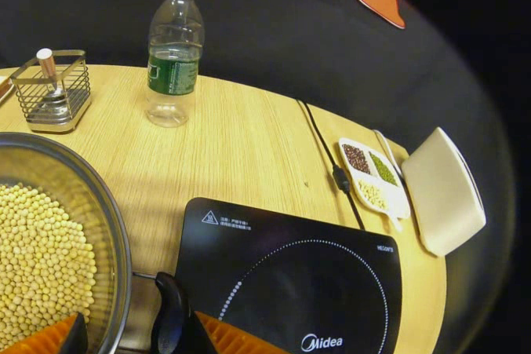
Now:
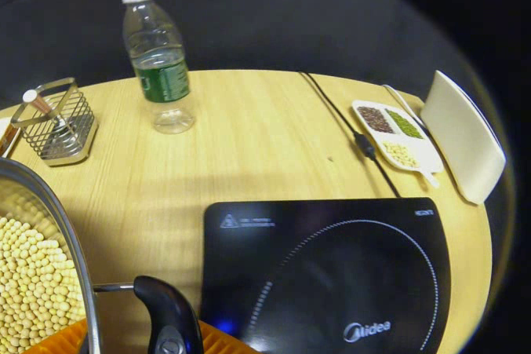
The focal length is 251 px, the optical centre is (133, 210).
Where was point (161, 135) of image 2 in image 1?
[152, 125]
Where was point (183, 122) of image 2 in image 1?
[175, 118]
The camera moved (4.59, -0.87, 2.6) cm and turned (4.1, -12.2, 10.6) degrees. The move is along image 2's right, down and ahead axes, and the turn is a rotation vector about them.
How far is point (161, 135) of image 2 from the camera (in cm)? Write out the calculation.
Match in image 1: (152, 125)
Lens distortion: too large to triangulate
Depth by eye ≈ 32.3 cm
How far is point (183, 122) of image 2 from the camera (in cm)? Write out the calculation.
Match in image 1: (175, 118)
Lens distortion: too large to triangulate
Depth by eye ≈ 30.8 cm
